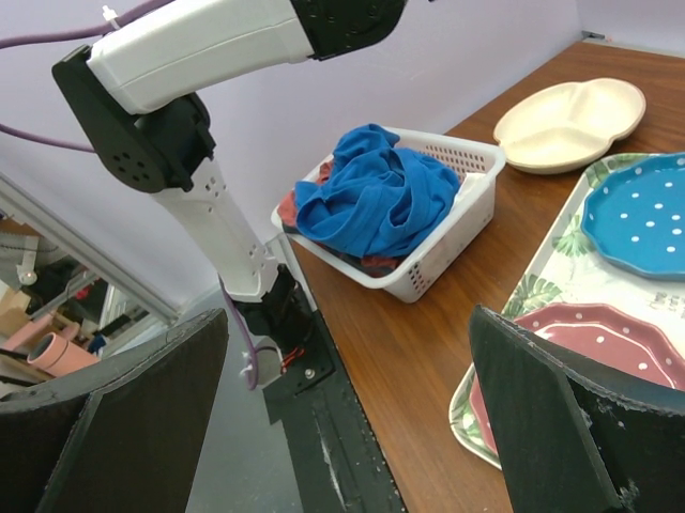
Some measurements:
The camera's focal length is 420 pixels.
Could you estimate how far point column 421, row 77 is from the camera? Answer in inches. Close to 31.7 inches.
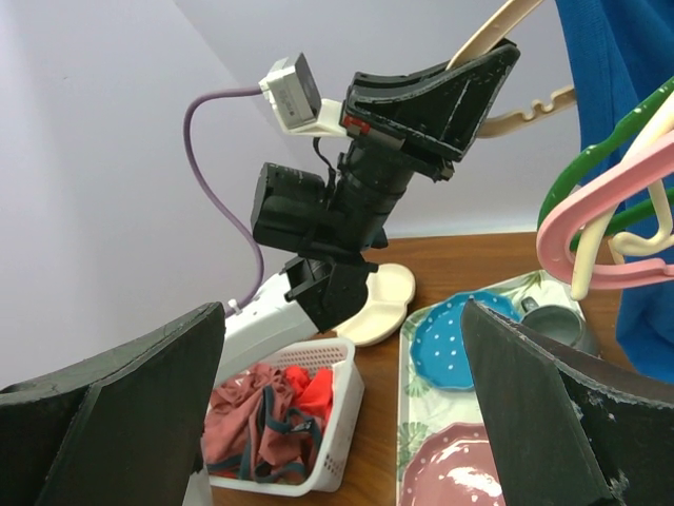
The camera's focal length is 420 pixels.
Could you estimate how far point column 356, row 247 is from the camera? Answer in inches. Close to 15.3 inches.
